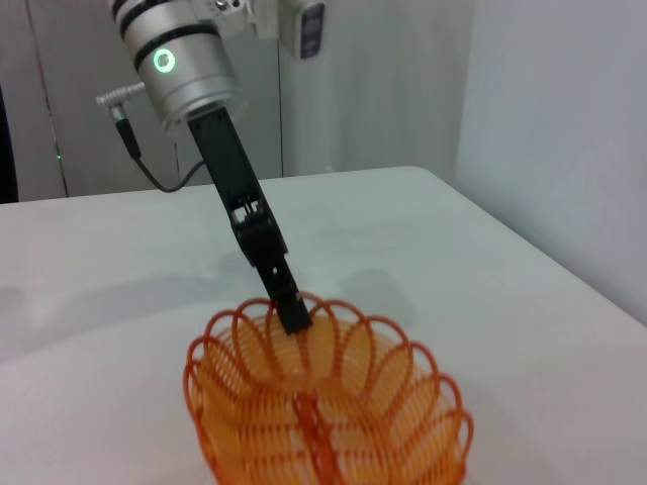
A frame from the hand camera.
[request] What distance separates pixel <75, 438> from the camera?
[reply] 0.410m
[request] What distance separates pixel <630, 190> from the camera?
[reply] 0.600m
[request] What distance separates pixel <555, 159> from the camera?
[reply] 0.695m
[request] What distance separates pixel <88, 81> from the camera?
[reply] 1.854m
[request] What distance separates pixel <22, 422> from the camera?
[reply] 0.420m
[request] What distance separates pixel <608, 122> from the camera?
[reply] 0.617m
